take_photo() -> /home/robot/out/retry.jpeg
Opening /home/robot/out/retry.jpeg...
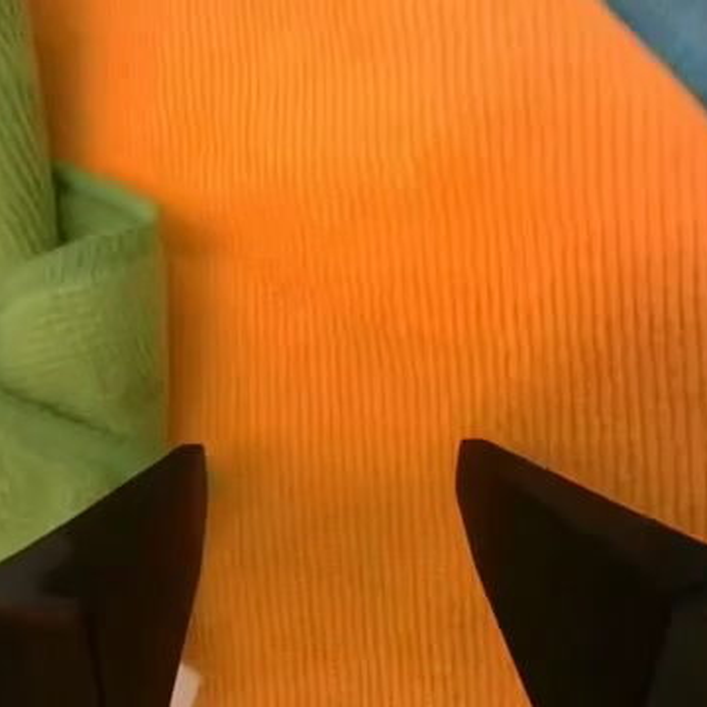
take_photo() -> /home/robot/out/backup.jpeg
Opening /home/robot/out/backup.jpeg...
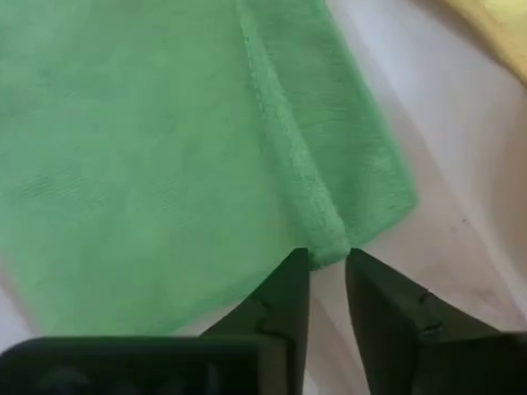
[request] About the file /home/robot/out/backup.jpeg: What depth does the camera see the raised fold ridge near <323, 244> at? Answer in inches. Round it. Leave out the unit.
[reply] 6
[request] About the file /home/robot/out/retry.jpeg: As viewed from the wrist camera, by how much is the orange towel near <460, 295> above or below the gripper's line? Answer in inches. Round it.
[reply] up by 1
